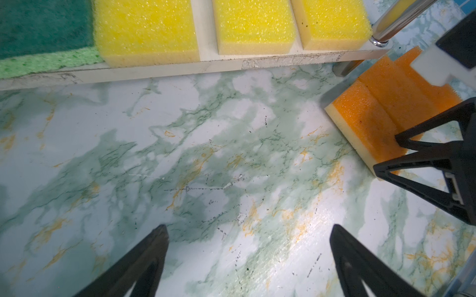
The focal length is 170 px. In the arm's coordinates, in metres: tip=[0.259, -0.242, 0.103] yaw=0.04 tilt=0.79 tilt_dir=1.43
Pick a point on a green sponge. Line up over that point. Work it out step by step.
Green sponge: at (90, 55)
Where the gripper would land: (230, 214)
Gap right in the image: about -0.114 m
Gap up in the image: about 0.111 m
Image right, in the arm's axes = (cos(yaw), sin(yaw)) = (cos(0.04), sin(0.04)) = (0.999, 0.040)
Image up, in the arm's axes = (-sin(yaw), cos(yaw)) = (-0.040, 0.999)
Move = gap right * image right + gap up * image up = -0.114 * (0.999, 0.040) + 0.111 * (-0.040, 0.999) = (-0.118, 0.106) m
Target = tip + move = (0.259, -0.242) + (-0.118, 0.106) = (0.141, -0.136) m
Distance to move = sqrt((-0.118)^2 + 0.106^2) = 0.159 m
Lined up before the move (within 0.02 m)? 0.159 >= 0.02, so no
